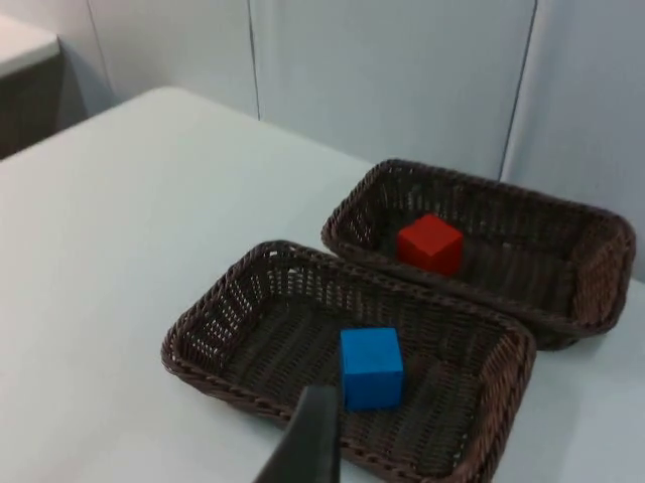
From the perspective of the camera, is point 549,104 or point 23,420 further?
point 549,104

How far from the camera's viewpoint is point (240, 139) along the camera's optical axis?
927 millimetres

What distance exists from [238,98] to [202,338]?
0.521 metres

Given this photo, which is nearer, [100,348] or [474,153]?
[100,348]

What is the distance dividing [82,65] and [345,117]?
0.626 meters

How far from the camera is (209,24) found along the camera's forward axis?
91.7cm

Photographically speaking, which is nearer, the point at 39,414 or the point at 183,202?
the point at 39,414

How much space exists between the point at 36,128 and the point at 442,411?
1.140 meters

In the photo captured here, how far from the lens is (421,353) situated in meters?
0.585

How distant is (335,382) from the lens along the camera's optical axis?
561mm

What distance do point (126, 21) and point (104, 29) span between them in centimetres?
7.6

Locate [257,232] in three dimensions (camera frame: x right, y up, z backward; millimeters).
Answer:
(-78, 32, -753)

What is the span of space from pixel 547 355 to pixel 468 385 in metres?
0.100

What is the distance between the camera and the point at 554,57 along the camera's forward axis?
633mm

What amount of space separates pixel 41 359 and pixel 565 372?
0.505m

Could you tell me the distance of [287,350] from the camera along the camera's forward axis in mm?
590

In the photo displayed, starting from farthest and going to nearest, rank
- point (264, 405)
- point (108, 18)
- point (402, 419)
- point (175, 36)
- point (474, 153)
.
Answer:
point (108, 18) > point (175, 36) > point (474, 153) > point (402, 419) > point (264, 405)

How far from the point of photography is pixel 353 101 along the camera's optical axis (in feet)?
2.718

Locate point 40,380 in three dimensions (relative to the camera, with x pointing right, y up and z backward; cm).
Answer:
(-26.5, -11.6, -58.7)

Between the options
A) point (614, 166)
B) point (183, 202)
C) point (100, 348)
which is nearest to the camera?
point (100, 348)

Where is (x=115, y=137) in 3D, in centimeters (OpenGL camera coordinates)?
(-31.1, 18.4, -93.5)

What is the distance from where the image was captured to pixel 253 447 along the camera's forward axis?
0.529 meters

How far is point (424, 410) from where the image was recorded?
21.17 inches
